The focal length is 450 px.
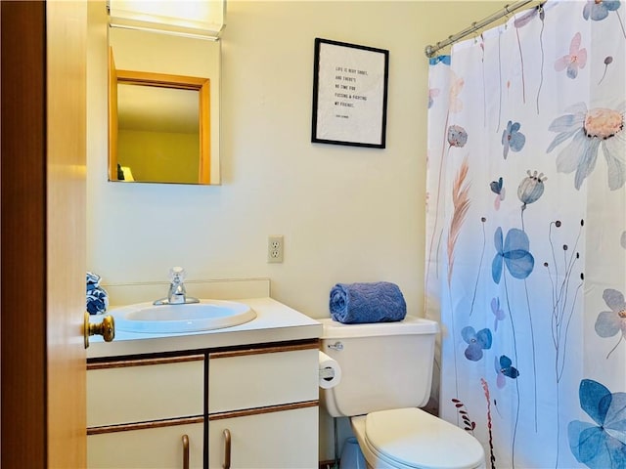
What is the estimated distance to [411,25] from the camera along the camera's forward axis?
2.04 metres

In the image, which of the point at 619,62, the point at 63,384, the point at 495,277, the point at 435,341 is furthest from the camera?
the point at 435,341

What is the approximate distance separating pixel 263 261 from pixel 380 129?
0.77 meters

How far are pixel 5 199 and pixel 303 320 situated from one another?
1.05 metres

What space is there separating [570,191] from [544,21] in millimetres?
566

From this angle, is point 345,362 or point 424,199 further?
point 424,199

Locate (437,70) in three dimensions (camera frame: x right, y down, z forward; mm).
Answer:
(541, -711, 1973)

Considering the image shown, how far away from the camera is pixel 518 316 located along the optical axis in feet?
5.11

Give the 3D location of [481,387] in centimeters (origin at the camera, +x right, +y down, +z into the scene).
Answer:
(65, 59, 174)

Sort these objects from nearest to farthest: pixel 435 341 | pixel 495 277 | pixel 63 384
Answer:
pixel 63 384, pixel 495 277, pixel 435 341

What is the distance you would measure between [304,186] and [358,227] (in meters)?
0.30

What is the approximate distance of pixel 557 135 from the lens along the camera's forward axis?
142cm

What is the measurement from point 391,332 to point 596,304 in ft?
2.26

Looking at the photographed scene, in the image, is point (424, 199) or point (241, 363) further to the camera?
point (424, 199)

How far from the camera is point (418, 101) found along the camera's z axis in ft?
6.79

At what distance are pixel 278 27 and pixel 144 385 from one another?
140 centimetres

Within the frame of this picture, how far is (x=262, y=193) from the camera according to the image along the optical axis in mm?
1815

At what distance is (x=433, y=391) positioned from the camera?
2062mm

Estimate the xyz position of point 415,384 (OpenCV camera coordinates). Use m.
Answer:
(0.40, 0.59, 1.78)

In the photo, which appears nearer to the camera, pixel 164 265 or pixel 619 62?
pixel 619 62

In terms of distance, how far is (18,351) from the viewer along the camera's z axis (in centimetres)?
46

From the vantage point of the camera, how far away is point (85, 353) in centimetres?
83

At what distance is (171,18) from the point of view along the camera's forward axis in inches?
64.1
